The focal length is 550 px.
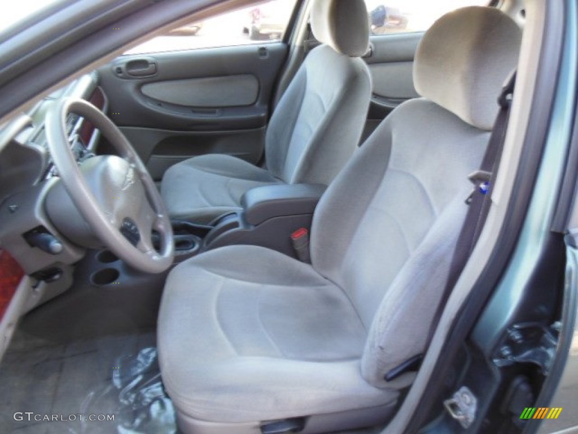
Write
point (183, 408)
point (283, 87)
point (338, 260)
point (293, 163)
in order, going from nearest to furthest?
point (183, 408), point (338, 260), point (293, 163), point (283, 87)

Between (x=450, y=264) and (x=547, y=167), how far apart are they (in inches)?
10.8

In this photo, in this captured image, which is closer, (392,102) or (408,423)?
(408,423)

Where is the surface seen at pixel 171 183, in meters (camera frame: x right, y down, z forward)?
(-0.47, -0.13, 2.18)

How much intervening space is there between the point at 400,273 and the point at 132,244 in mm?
655

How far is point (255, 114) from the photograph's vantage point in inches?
107

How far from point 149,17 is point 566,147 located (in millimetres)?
659

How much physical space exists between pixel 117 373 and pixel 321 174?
3.00ft

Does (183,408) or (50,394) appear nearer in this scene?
(183,408)

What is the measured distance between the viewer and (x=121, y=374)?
1.66 metres

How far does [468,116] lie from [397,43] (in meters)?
1.90

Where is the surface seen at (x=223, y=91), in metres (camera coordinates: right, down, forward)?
(-0.32, -0.62, 2.69)

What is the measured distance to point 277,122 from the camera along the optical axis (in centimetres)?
227

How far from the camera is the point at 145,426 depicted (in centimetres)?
151

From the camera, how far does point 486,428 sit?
103 cm

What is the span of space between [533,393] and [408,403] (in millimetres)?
304

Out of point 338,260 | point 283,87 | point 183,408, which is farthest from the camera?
point 283,87

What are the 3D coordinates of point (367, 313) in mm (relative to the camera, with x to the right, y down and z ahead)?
(199, 245, 1380)

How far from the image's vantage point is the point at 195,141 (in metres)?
2.73

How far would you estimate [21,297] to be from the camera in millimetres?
1331

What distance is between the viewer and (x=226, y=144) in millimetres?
2748

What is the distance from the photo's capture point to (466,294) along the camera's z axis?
1024 millimetres
